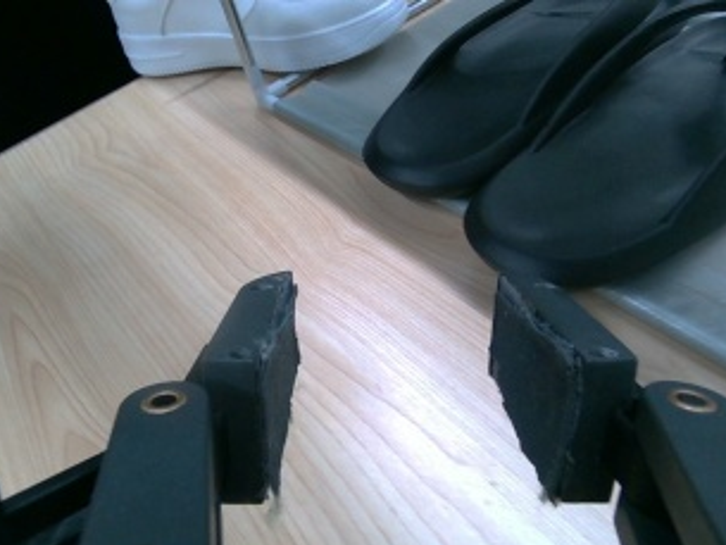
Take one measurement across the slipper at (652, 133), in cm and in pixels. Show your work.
Actual size: about 10.5 cm
Edge pixels: (598, 67), (725, 222)
Apparent size = sqrt((725 - 598)^2 + (222 - 67)^2) = 200 px
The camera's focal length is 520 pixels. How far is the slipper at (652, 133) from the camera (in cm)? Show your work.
Depth = focal length * actual size / apparent size = 520 * 10.5 / 200 = 27.3 cm
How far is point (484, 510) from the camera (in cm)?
20.1
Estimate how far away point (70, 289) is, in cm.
32.8
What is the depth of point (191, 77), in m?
0.48
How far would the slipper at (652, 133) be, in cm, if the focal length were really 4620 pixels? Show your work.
Depth = focal length * actual size / apparent size = 4620 * 10.5 / 200 = 242.6 cm
